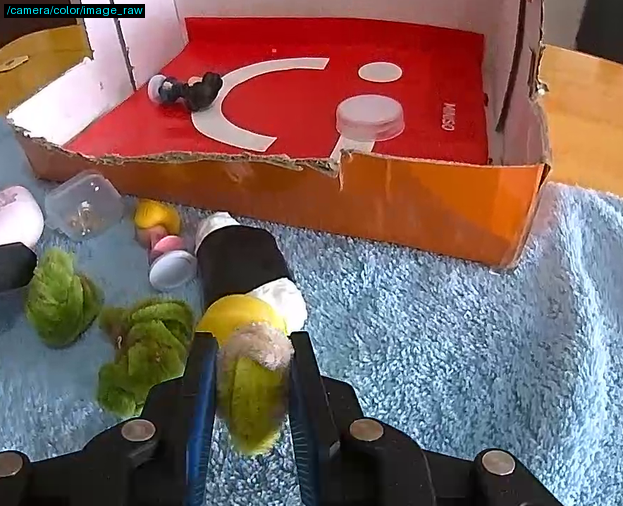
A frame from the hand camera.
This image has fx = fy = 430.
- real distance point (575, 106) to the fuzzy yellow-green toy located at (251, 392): 322 millimeters
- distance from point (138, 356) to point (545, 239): 177 millimeters
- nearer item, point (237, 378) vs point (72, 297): point (237, 378)
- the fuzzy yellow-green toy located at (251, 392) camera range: 104 millimeters
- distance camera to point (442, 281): 173 millimeters
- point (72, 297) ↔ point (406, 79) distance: 255 millimeters
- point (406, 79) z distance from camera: 287 millimeters
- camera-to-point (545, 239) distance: 182 millimeters
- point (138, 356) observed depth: 126 millimeters
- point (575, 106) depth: 283 millimeters
